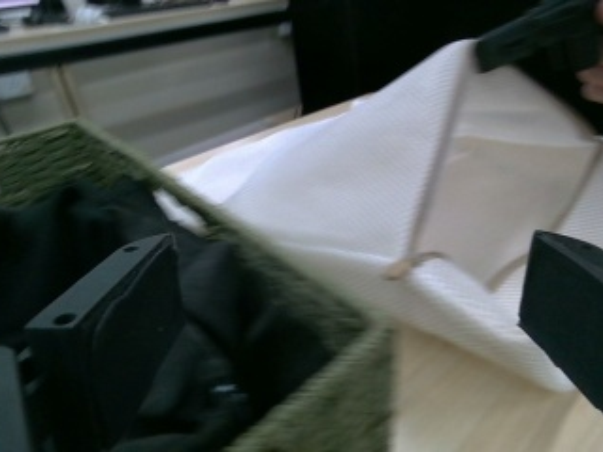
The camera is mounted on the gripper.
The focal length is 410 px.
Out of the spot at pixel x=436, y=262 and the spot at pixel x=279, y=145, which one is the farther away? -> Probably the spot at pixel x=279, y=145.
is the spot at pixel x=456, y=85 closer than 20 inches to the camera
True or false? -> True.
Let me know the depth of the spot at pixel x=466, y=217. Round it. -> The camera is 14 inches from the spot at pixel x=466, y=217.
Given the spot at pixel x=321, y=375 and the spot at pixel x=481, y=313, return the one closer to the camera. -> The spot at pixel x=321, y=375, I think.
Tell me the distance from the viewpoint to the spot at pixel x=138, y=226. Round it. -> About 9 inches from the camera.
